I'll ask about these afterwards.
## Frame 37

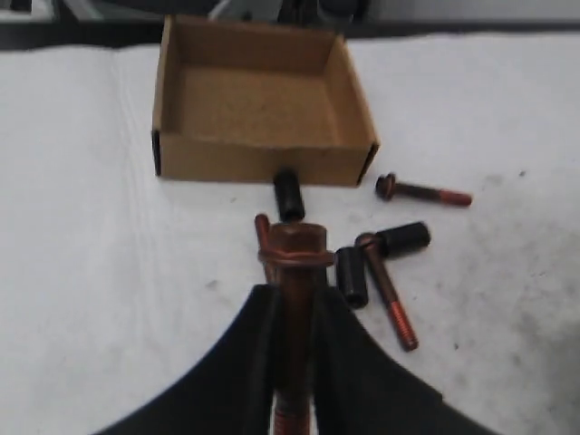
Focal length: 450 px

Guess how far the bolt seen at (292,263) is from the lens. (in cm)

10.8 centimetres.

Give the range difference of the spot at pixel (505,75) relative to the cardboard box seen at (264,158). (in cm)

20.5 centimetres.

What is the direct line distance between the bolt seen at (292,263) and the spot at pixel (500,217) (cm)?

28.7 centimetres.

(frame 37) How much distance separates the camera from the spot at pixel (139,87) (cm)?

39.3 centimetres.

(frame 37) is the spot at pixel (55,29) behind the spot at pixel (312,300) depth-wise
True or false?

True.

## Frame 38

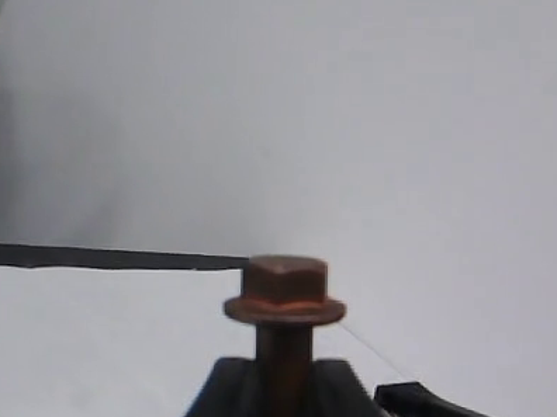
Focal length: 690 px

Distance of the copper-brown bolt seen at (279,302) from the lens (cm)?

11.1 centimetres.

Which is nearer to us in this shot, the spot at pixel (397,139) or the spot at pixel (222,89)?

The spot at pixel (397,139).

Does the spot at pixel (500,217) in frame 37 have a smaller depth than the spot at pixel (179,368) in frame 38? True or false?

True.

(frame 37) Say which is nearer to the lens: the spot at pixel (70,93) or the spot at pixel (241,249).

The spot at pixel (241,249).

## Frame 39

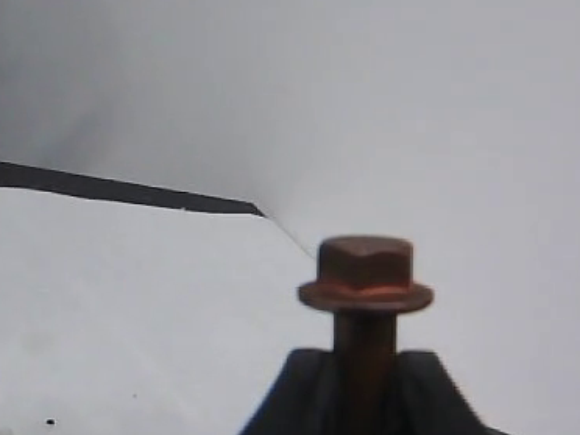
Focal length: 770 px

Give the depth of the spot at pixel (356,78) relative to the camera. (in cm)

87.4 centimetres.

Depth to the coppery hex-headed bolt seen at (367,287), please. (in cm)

11.1 centimetres.

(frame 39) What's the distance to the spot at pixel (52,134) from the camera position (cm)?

118.5 centimetres.

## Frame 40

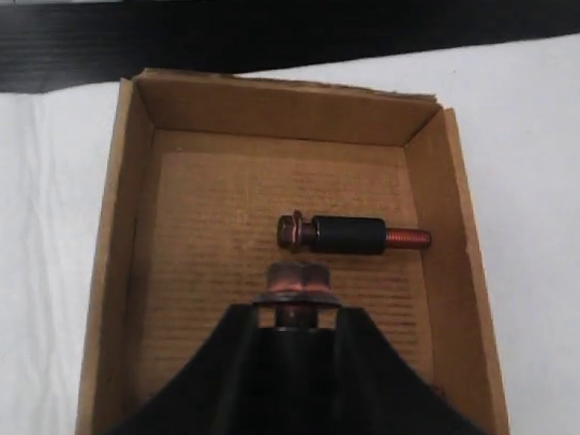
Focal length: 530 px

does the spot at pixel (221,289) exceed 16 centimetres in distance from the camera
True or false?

True.

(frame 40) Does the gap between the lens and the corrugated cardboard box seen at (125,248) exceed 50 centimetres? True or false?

False.

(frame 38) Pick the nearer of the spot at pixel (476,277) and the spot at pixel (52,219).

The spot at pixel (476,277).

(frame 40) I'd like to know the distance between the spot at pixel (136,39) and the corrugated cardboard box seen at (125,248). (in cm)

13.8 centimetres.

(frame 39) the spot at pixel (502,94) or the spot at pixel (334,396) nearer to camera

The spot at pixel (334,396).

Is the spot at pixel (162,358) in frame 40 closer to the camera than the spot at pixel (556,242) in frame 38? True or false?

True.

